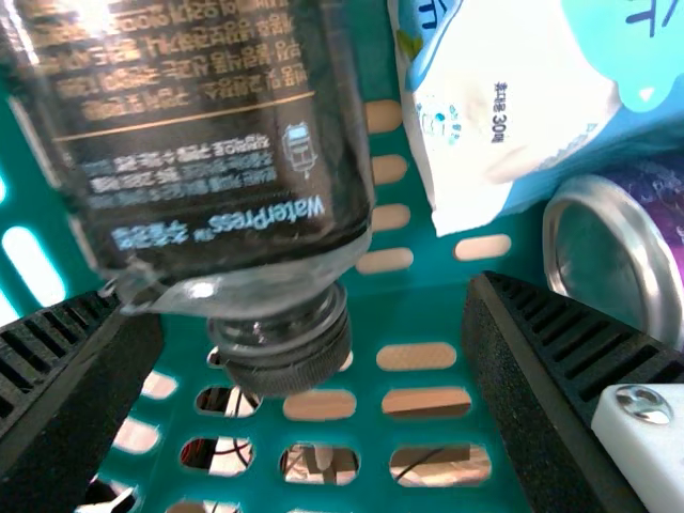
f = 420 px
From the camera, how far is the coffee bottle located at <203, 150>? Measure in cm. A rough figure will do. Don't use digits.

Seven centimetres.

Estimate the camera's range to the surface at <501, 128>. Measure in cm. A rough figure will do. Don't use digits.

Ten centimetres.

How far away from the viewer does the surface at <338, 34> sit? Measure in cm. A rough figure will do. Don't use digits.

Seven centimetres.

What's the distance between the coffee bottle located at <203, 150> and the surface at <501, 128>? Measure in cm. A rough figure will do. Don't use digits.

Seven centimetres.

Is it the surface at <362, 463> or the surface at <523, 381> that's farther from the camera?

The surface at <362, 463>.

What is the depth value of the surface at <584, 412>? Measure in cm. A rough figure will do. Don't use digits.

Seven centimetres.

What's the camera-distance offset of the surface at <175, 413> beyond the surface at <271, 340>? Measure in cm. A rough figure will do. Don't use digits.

Three centimetres.

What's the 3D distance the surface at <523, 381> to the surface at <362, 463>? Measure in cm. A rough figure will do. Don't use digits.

Five centimetres.

